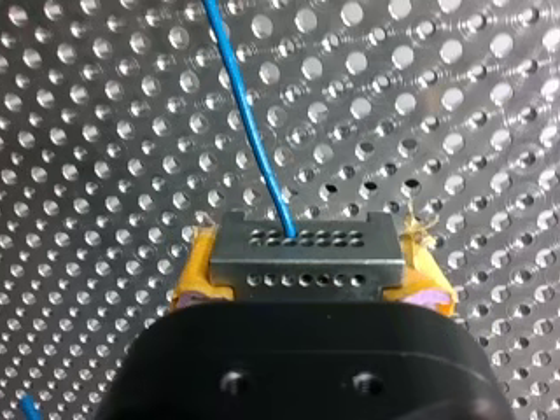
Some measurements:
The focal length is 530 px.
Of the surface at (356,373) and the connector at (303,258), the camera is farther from the connector at (303,258).
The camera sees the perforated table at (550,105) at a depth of 8.6 inches.
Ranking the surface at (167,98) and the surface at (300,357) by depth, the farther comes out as the surface at (167,98).
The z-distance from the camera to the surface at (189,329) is 3.3 inches.
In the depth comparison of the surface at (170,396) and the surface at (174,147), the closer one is the surface at (170,396).
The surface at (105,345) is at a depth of 13.2 inches.
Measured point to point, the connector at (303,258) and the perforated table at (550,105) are 6.2 inches apart.
